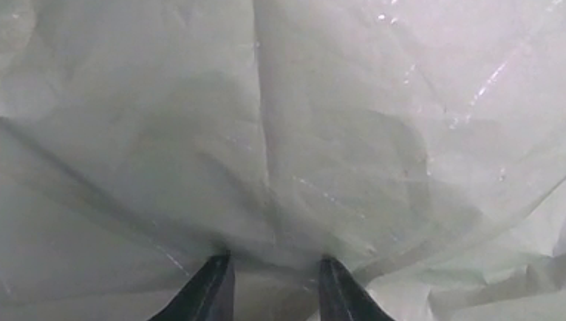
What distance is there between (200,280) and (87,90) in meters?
0.046

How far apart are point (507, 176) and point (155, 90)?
0.080 metres

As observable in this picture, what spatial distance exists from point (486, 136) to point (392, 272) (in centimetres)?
3.8

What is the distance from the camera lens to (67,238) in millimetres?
144

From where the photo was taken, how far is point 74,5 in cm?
13.3

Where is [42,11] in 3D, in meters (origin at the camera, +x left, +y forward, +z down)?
(0.050, 0.134, -0.031)

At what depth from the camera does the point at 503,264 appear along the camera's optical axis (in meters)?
0.150

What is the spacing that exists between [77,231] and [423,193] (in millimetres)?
78

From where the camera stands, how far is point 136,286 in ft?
0.482

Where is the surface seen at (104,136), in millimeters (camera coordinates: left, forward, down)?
(38, 137, -5)

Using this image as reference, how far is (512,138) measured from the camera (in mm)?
140

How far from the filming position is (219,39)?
0.134 meters

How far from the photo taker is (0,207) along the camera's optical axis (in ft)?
0.465

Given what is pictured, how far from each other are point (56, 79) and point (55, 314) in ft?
0.180

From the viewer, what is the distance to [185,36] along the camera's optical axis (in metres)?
0.133

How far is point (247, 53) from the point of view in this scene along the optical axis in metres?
0.136

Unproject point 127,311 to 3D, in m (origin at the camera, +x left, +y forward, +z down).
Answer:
(0.036, 0.148, 0.035)

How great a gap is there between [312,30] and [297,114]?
1.8cm
